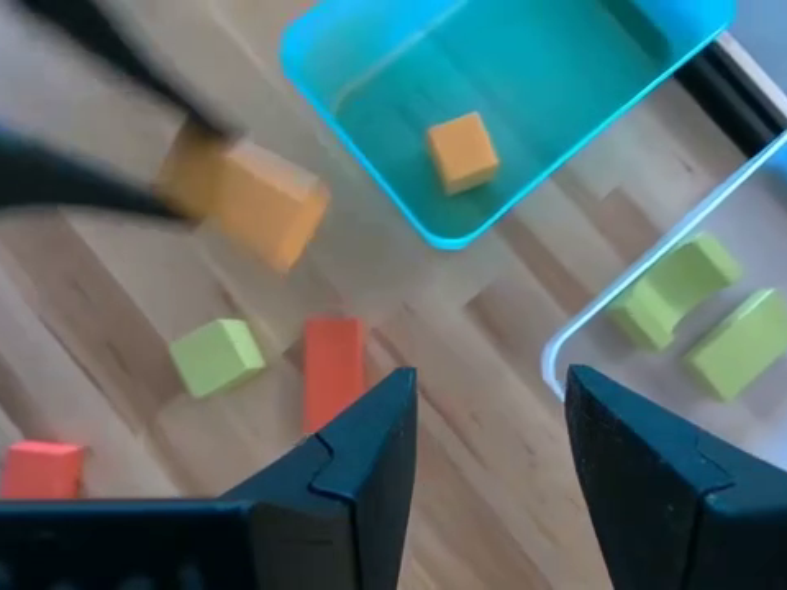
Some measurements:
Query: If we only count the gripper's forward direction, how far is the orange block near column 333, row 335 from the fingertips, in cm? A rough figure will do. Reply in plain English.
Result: 16 centimetres along the approach axis.
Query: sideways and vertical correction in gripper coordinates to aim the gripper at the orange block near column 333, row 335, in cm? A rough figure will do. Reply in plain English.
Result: Shift 7 centimetres left and 6 centimetres down.
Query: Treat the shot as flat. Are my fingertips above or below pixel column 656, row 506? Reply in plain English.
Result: In the shot, the fingertips are above pixel column 656, row 506.
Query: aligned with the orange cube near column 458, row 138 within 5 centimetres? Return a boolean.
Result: true
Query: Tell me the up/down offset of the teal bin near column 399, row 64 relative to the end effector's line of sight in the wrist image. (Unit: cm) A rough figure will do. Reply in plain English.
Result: Jog 7 centimetres up.
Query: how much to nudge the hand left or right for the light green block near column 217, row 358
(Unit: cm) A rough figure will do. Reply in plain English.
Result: It's 12 centimetres left.
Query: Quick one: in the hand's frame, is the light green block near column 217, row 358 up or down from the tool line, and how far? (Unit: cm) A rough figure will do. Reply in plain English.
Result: It's 6 centimetres down.
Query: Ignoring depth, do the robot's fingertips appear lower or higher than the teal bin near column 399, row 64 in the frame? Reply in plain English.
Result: The robot's fingertips are lower in the frame.
